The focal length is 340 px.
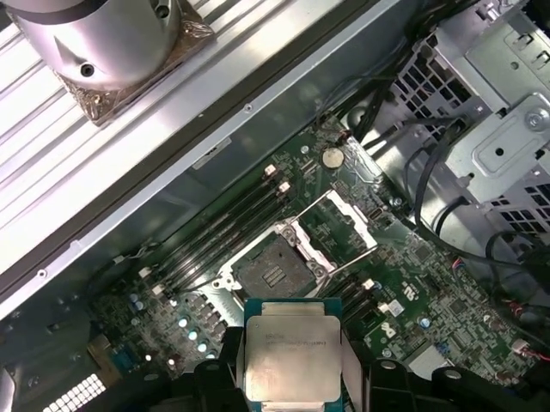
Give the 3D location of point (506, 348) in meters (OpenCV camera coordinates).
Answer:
(0.215, 0.128, 0.310)

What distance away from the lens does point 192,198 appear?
0.28 meters

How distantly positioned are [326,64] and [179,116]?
20.5 cm

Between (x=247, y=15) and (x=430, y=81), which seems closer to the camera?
(x=430, y=81)

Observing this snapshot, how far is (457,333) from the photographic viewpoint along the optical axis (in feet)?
1.02

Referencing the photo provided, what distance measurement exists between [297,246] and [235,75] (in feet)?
0.62

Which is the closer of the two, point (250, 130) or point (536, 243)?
point (250, 130)

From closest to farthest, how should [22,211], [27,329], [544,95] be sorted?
[27,329]
[544,95]
[22,211]

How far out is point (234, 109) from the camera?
18.0 cm

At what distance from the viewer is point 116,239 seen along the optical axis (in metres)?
0.24

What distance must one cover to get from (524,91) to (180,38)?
0.31m

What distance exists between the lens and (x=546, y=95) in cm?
24.4

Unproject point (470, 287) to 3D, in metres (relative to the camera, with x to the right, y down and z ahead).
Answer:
(0.184, 0.072, 0.315)

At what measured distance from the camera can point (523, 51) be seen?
24.7cm

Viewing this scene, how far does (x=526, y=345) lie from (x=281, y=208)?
0.25 m

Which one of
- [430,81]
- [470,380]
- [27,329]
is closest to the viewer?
[470,380]

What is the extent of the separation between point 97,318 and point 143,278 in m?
0.06

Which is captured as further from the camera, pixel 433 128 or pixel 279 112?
pixel 433 128

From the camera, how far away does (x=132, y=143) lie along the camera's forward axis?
35.6 centimetres

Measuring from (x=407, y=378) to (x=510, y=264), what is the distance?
9.89 inches

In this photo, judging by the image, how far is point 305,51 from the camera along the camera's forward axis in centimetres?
18.0

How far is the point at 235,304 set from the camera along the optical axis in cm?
31.8

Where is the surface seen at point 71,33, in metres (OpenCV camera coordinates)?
(-0.166, -0.145, 0.278)
